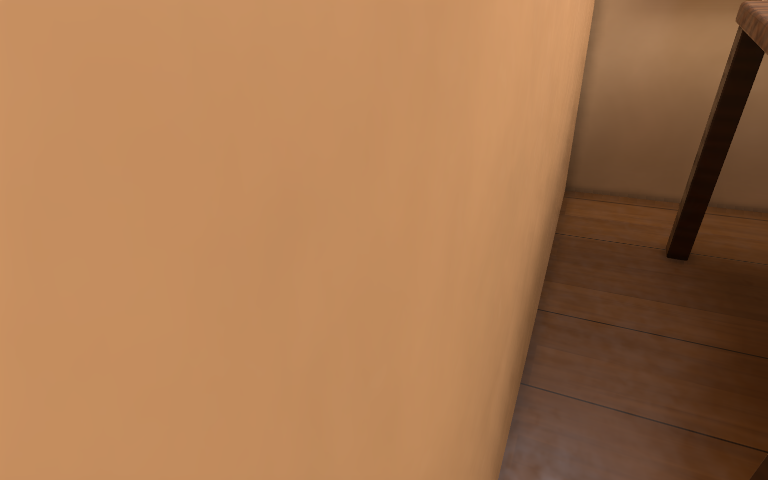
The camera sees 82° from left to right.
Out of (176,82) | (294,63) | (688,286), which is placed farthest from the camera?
(688,286)

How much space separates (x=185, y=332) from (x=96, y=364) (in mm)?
15

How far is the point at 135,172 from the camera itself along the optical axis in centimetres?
6.1

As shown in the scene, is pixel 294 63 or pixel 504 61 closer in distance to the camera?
pixel 294 63

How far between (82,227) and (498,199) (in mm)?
315

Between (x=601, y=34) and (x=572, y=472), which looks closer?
(x=572, y=472)

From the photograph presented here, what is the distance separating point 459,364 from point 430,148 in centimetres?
18.3

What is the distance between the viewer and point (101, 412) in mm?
62

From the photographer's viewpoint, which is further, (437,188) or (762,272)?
(762,272)

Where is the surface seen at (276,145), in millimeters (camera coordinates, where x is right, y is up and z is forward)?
(-21, 19, 87)

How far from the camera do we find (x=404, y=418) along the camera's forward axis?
20.2cm

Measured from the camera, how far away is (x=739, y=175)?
1573 millimetres

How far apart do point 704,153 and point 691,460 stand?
0.812 meters

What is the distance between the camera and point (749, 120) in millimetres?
1473

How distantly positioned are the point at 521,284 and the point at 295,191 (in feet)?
2.010

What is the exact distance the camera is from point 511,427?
3.311 feet

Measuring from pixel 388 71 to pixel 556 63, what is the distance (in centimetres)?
55.4

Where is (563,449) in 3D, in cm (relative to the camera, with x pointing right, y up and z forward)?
(38.9, -45.4, 95.6)

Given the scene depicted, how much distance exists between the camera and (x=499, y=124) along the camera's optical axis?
0.296m

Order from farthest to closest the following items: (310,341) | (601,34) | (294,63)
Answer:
(601,34) > (310,341) > (294,63)

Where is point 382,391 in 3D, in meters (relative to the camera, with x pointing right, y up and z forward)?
(-0.001, -0.058, 0.169)

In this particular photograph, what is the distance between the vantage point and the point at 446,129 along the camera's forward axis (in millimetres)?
189

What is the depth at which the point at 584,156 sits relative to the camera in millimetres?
1757
